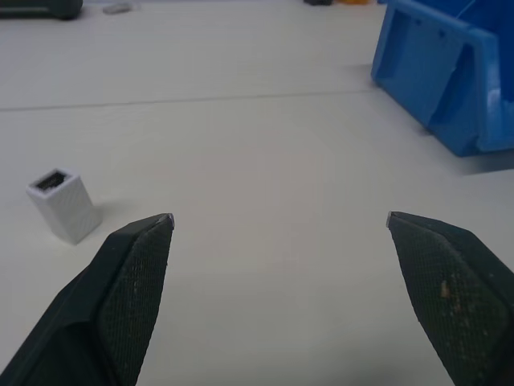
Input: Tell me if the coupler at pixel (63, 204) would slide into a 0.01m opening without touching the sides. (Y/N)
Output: N
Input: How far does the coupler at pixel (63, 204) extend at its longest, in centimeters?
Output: I'd say 4.2cm.
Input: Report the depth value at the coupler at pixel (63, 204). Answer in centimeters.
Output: Roughly 17.6cm from the viewpoint.
